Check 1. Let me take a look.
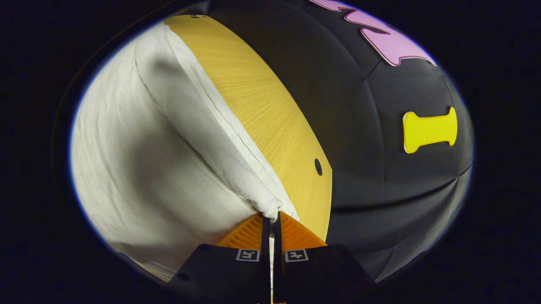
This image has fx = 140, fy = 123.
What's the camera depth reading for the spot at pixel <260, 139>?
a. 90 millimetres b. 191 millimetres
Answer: b. 191 millimetres
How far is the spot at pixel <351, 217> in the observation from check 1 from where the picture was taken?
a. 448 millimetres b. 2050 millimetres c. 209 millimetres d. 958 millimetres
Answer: a. 448 millimetres
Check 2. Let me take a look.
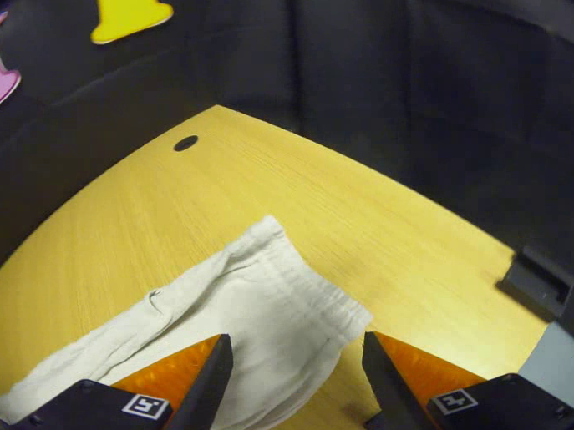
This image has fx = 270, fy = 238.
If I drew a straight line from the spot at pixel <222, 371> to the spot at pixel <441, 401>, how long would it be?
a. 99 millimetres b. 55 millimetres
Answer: a. 99 millimetres
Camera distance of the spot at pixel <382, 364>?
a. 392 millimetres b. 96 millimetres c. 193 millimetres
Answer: b. 96 millimetres
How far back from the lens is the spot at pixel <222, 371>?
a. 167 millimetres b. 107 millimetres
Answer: b. 107 millimetres
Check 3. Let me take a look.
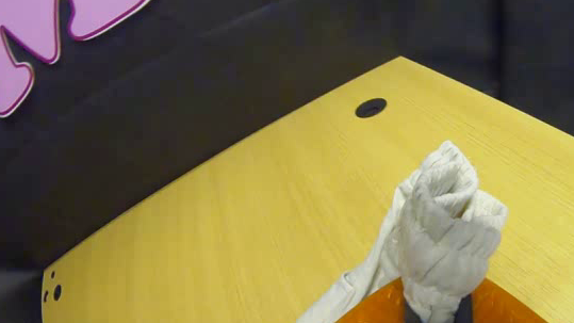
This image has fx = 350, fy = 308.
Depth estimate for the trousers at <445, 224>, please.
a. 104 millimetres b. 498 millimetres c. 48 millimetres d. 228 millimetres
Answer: a. 104 millimetres
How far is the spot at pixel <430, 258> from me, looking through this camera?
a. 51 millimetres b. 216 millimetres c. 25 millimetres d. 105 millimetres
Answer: d. 105 millimetres
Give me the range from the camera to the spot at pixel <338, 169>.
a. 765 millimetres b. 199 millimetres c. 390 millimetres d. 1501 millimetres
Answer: c. 390 millimetres
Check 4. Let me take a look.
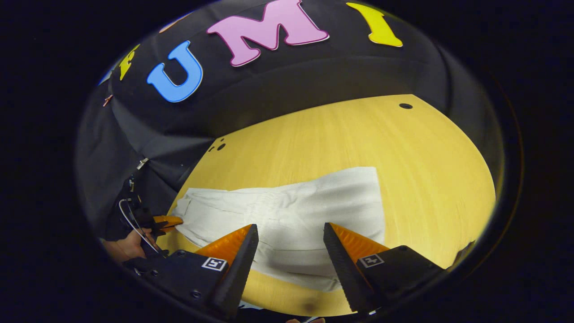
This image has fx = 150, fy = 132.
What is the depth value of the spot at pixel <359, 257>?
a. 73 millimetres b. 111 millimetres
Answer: a. 73 millimetres
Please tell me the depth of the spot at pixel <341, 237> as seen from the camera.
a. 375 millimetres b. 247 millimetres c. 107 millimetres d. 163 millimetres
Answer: c. 107 millimetres
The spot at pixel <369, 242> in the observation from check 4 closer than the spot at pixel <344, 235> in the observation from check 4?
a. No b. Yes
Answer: b. Yes
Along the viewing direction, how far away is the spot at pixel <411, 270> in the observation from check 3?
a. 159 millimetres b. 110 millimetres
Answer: b. 110 millimetres
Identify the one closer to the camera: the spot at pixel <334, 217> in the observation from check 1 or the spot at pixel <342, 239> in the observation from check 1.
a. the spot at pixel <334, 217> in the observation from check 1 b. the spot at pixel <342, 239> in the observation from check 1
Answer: b. the spot at pixel <342, 239> in the observation from check 1
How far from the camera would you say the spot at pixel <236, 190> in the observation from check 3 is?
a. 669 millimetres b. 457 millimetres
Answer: b. 457 millimetres
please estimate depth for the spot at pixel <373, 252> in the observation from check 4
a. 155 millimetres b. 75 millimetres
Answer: b. 75 millimetres
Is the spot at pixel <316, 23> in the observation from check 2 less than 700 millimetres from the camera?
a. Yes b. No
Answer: a. Yes
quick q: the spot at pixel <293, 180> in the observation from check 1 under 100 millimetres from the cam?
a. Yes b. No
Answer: b. No
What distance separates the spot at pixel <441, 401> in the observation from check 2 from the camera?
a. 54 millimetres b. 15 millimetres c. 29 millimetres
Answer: a. 54 millimetres
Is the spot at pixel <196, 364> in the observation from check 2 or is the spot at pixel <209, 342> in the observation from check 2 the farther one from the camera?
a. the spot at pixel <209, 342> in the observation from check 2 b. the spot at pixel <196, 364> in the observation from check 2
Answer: a. the spot at pixel <209, 342> in the observation from check 2
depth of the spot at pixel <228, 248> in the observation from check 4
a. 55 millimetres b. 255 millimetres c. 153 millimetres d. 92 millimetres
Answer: d. 92 millimetres
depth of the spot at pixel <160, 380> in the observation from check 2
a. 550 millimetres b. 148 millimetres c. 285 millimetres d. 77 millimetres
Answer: d. 77 millimetres
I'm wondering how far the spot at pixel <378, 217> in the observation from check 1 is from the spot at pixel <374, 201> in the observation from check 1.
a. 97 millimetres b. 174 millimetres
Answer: a. 97 millimetres
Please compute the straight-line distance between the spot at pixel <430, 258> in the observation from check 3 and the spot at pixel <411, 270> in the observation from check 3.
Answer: 9 millimetres.
